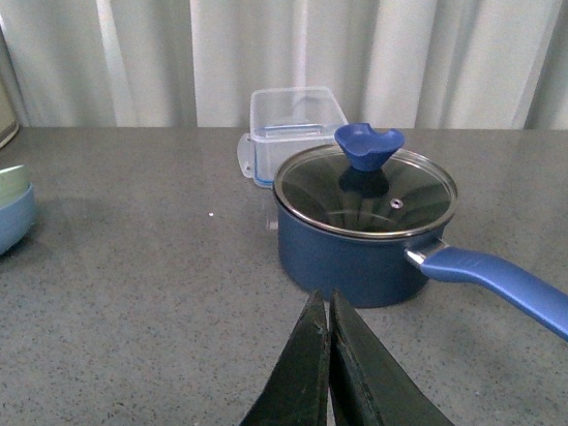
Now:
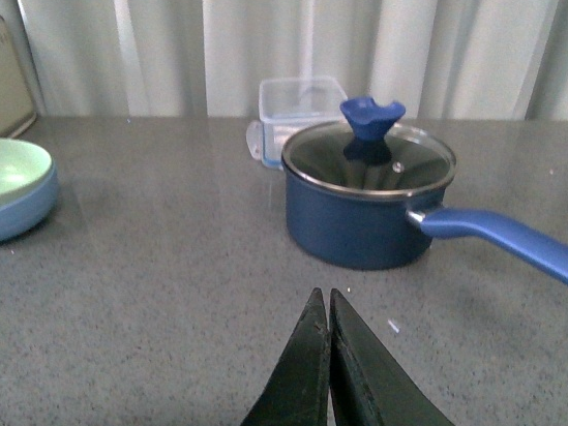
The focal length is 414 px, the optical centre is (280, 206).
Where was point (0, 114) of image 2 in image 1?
out of view
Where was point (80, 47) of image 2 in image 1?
[63, 55]
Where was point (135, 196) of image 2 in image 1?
[120, 221]
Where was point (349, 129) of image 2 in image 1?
[344, 156]
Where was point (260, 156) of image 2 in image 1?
[251, 174]
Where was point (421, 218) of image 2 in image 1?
[421, 260]
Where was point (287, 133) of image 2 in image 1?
[279, 153]
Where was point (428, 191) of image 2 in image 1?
[428, 230]
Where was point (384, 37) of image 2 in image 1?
[380, 45]
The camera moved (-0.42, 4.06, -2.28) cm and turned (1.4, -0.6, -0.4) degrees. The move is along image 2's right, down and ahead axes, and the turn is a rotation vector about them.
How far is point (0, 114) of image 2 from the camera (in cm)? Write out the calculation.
In image 1: out of view, so can't triangulate
Depth ~ 66.4 cm
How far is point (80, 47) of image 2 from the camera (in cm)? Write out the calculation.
In image 1: (63, 55)
Lens distortion: small
With the camera's turn undone = (63, 55) rotated by (-1.4, 0.6, 0.4) degrees = (71, 66)
Disparity in y = 66 - 47 = 19 px
Pixels from centre = 66 - 206 = -140 px
Depth = (focal length * move down - pixels from centre * move ahead) / disparity = (414 * 4.06 - (-140) * (-2.28)) / 19 = (1680.84 - 319.2) / 19 = 1361.64 / 19 = 71.7 cm
